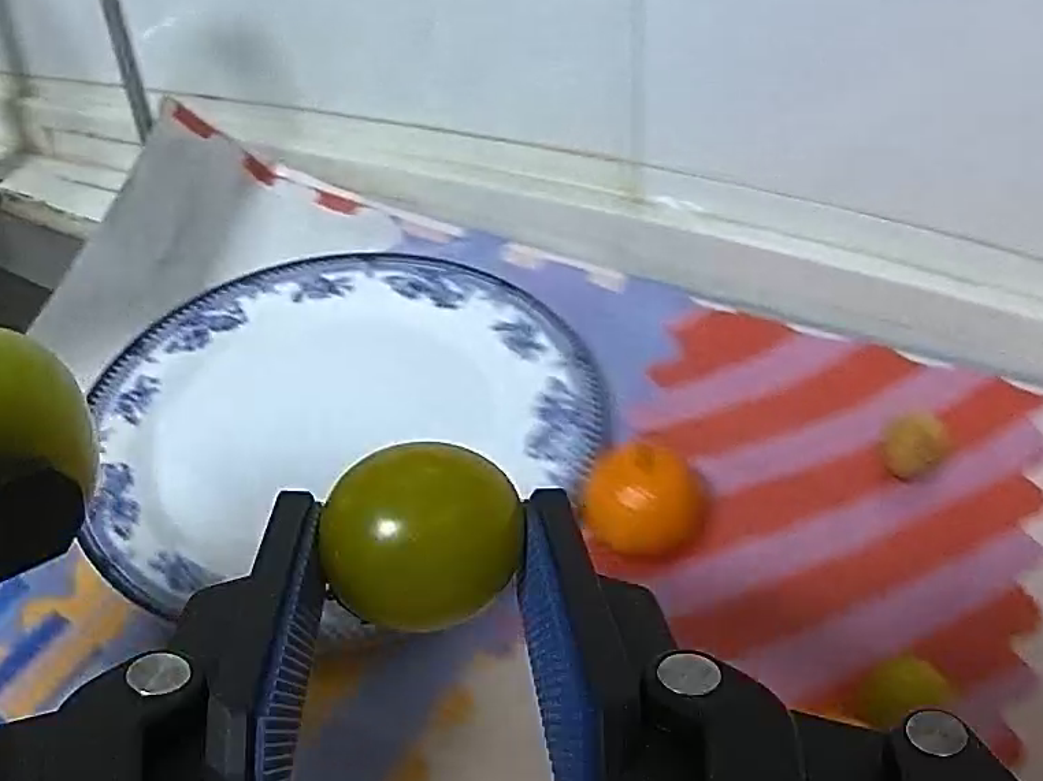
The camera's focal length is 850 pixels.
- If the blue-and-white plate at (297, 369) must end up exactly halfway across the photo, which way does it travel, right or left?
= right
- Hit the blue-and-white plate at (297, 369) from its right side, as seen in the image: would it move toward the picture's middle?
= no
